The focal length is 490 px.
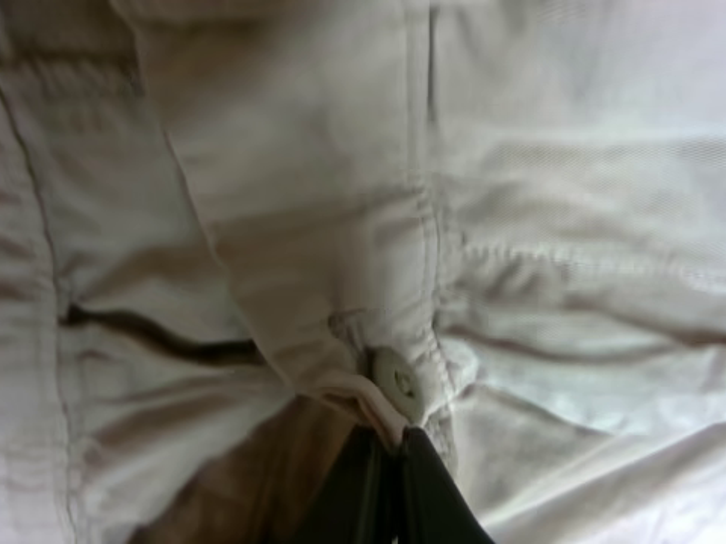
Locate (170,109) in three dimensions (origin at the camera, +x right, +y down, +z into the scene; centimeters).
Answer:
(-3.0, -2.6, 7.9)

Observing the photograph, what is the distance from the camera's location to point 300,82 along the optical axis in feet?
0.258

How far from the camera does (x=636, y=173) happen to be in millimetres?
101

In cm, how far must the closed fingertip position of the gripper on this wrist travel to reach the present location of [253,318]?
3.7

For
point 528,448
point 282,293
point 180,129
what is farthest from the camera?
point 528,448

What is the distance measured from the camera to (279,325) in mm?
102

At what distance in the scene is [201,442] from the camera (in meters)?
0.118

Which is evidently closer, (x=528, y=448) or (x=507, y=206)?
(x=507, y=206)

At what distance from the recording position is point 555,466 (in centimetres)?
14.0

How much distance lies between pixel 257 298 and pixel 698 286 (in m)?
0.114

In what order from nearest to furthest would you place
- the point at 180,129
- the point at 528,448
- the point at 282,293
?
the point at 180,129 → the point at 282,293 → the point at 528,448

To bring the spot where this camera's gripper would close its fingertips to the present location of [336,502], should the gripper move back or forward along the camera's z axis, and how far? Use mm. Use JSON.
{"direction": "back", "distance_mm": 31}

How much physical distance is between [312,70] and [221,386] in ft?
0.228

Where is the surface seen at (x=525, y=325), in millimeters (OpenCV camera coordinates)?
(39, 13, 115)

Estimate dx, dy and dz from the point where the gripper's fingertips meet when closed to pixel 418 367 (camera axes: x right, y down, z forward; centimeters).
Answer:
(0.8, -1.2, 1.9)

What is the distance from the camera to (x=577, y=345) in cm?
12.2

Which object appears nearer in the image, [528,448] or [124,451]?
[124,451]

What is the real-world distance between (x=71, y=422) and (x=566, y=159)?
0.389 ft

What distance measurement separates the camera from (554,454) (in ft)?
0.459

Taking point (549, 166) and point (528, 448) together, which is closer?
point (549, 166)

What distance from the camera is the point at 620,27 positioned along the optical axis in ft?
0.265

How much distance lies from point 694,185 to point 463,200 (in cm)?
5.5

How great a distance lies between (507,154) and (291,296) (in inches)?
2.03

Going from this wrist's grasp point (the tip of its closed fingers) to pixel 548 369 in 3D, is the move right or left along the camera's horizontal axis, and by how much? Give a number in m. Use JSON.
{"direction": "right", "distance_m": 0.042}

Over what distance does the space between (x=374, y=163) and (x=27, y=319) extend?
0.073 metres

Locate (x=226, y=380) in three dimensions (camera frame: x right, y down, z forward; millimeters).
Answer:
(-30, 24, 110)

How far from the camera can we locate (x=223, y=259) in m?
0.099
